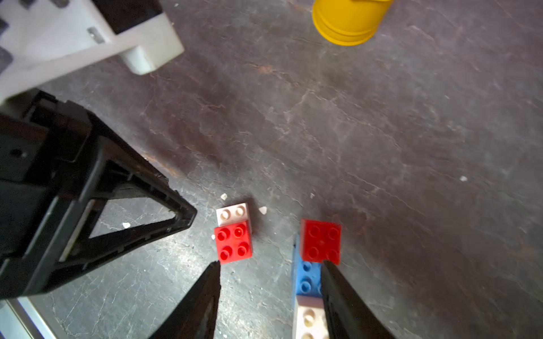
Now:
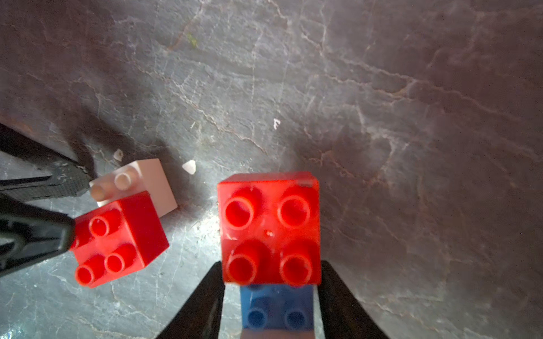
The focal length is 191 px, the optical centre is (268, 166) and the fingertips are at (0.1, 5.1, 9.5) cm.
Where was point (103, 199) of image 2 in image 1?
[226, 219]
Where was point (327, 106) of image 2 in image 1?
[338, 192]
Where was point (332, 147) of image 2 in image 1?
[338, 212]
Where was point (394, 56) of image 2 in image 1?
[369, 175]
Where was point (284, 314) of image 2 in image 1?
[318, 288]
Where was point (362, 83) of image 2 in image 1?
[354, 184]
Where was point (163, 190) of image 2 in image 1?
[249, 220]
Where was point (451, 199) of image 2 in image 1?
[395, 249]
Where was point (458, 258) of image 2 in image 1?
[399, 283]
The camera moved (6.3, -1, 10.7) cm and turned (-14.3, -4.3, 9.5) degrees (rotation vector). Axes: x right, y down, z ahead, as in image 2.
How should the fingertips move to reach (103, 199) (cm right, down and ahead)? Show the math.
Same point in image 1: (226, 219)
Lens distortion: small
Without the rotation = (226, 219) rotated by (14.3, 4.3, -9.5) degrees = (247, 175)
Shift in x = 247 − 103 = 144 px
Pixels from centre = 247 − 268 = -21 px
Depth = (focal length × move right − pixels from centre × move ahead) ÷ shift = (191 × 6.3 − (-21) × 10.7) ÷ 144 = (1203.3 − (-224.7)) ÷ 144 = 1428 ÷ 144 = 9.9 cm
Right of the camera = (x − centre x) × depth ÷ focal length = (103 − 268) × 9.9 ÷ 191 = -8.6 cm
Down from the camera = (y − centre y) × depth ÷ focal length = (199 − 166) × 9.9 ÷ 191 = 1.7 cm
Offset = (right, down, depth) − fingertips = (-8.6, 1.7, 9.9) − (0.1, 5.1, 9.5) = (-8.7, -3.4, 0.4) cm
Between the fingers? no
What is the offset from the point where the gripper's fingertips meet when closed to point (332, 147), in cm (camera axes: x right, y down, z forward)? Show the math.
Same point in image 1: (338, 212)
Lens distortion: small
Without the rotation = (338, 212) rotated by (14.3, 4.3, -9.5) degrees = (356, 151)
Shift in x = 356 − 332 = 24 px
Pixels from centre = 356 − 268 = 88 px
Depth = (focal length × move right − pixels from centre × move ahead) ÷ shift = (191 × 6.3 − 88 × 10.7) ÷ 24 = (1203.3 − 941.6) ÷ 24 = 261.7 ÷ 24 = 10.9 cm
Right of the camera = (x − centre x) × depth ÷ focal length = (332 − 268) × 10.9 ÷ 191 = 3.7 cm
Down from the camera = (y − centre y) × depth ÷ focal length = (147 − 166) × 10.9 ÷ 191 = -1.1 cm
Offset = (right, down, depth) − fingertips = (3.7, -1.1, 10.9) − (0.1, 5.1, 9.5) = (3.6, -6.2, 1.4) cm
Between the fingers? no
